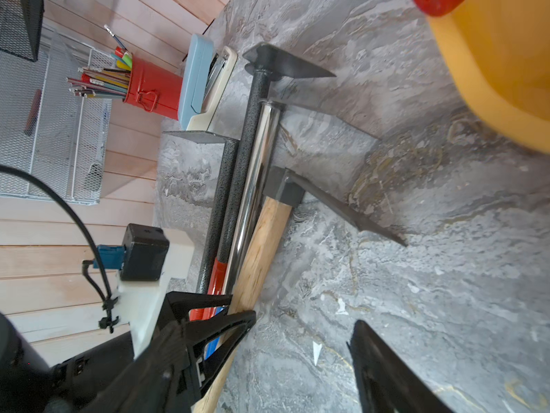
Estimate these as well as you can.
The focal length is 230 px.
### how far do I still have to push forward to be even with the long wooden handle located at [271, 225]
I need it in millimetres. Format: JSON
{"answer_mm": 126}

